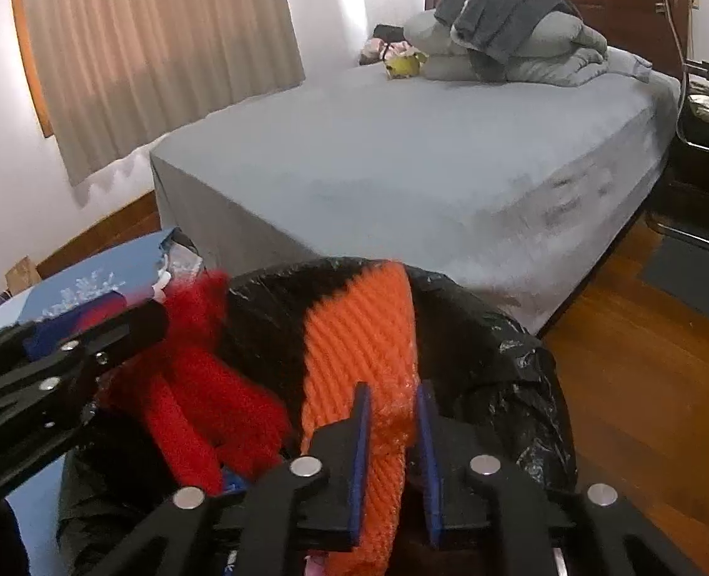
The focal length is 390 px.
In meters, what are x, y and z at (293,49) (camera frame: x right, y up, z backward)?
(-0.448, 1.603, -2.215)

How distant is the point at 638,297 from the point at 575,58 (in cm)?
87.6

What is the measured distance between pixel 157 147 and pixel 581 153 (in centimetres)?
171.9

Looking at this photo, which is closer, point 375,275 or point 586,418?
point 375,275

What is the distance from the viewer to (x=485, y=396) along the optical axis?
201 millimetres

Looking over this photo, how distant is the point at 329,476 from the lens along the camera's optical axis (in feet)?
0.254

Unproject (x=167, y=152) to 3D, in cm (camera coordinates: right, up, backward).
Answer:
(-79.1, 56.1, -139.8)

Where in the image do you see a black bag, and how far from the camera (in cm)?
(511,362), 19.6 cm

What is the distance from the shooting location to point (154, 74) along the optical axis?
176.2cm

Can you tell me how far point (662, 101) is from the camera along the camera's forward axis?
1001 mm

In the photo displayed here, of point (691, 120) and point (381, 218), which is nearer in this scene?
point (381, 218)

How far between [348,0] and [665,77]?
7.502 feet

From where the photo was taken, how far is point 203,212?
1087 mm

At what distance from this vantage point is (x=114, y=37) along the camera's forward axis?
4.921ft

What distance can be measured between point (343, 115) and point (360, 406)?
109.6cm

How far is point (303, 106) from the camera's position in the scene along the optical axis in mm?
1322

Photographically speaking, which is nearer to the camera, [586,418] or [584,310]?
[586,418]

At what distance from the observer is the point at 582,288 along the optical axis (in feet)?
3.081

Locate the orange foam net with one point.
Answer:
(361, 362)
